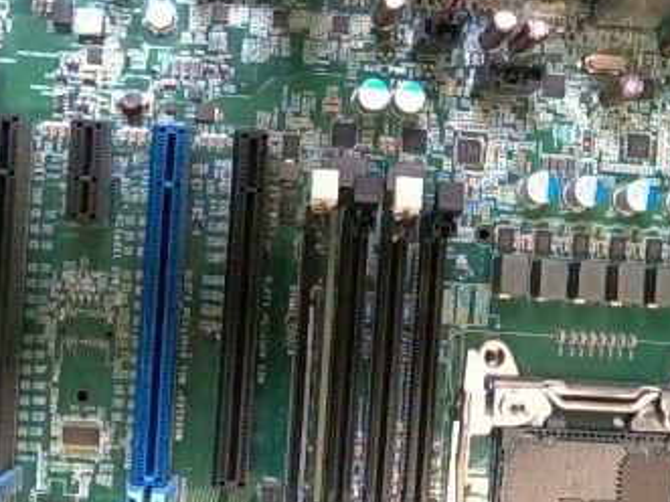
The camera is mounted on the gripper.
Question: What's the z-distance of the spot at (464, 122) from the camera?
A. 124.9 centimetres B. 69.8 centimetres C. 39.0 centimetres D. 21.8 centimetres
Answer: D

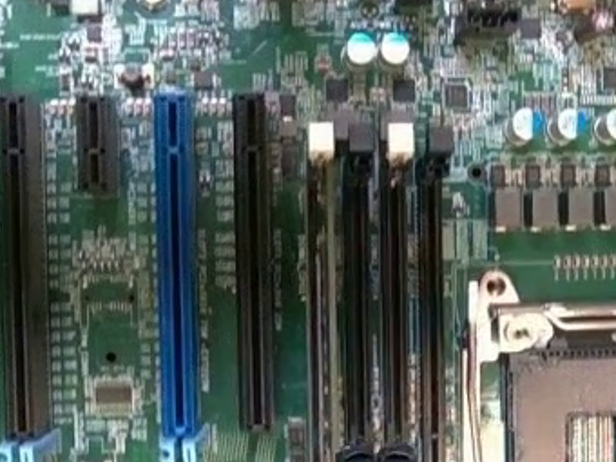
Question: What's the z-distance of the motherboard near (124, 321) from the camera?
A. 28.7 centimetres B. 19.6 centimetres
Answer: B

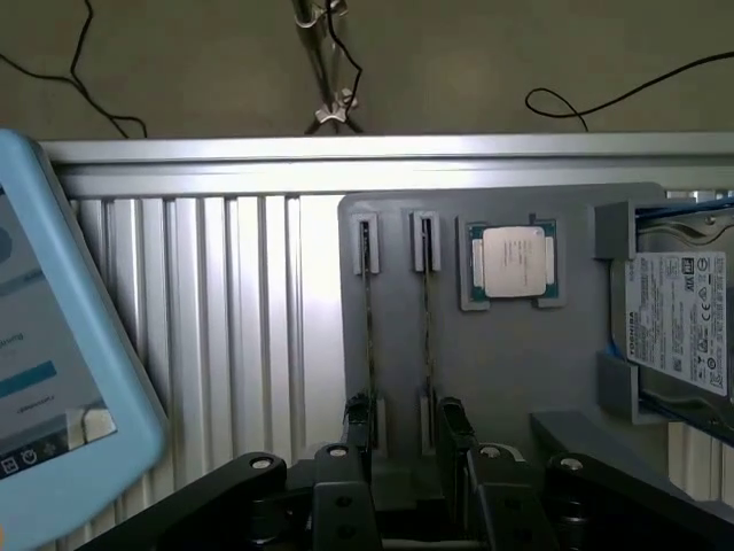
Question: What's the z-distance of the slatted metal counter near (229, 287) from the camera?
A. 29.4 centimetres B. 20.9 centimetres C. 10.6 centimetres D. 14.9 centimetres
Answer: A

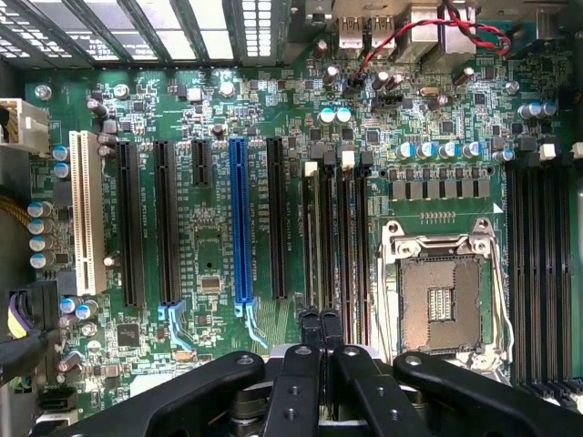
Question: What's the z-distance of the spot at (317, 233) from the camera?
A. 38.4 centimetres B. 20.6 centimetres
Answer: B

